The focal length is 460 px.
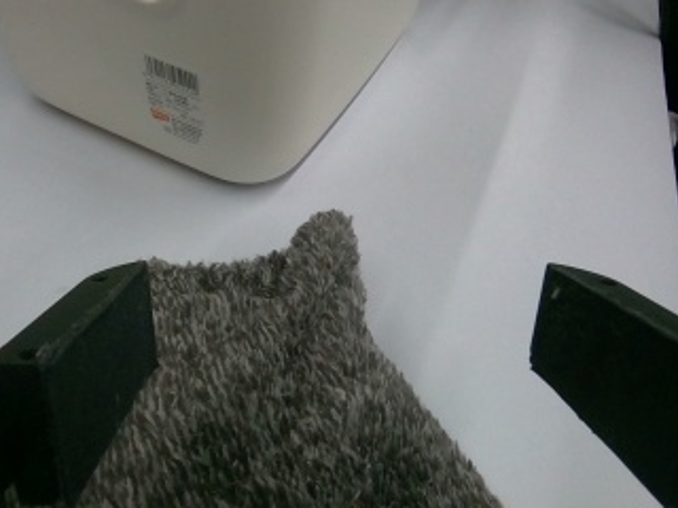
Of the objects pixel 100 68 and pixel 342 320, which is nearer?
pixel 342 320

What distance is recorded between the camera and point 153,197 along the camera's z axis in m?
0.216

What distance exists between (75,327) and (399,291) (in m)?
0.156

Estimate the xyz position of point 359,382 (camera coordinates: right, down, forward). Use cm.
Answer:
(0.5, 3.6, 12.9)

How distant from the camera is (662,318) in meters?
0.077

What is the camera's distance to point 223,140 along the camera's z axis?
199 mm

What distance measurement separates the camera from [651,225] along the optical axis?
26.5cm

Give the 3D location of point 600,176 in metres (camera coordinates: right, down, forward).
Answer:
(0.155, -0.046, 0.285)

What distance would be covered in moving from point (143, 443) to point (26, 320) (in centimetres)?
9.6

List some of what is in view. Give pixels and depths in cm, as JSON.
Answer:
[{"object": "cloth", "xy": [297, 403], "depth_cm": 12.1}, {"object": "barcode label", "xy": [170, 96], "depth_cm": 18.9}]

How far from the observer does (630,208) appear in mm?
271

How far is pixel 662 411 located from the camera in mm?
72

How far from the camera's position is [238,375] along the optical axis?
12.1 centimetres

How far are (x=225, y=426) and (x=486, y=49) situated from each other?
1.147ft

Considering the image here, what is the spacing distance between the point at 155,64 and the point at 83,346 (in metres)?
0.150

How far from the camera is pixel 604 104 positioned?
0.338m

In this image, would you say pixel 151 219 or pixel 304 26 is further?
pixel 151 219

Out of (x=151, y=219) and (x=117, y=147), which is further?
(x=117, y=147)
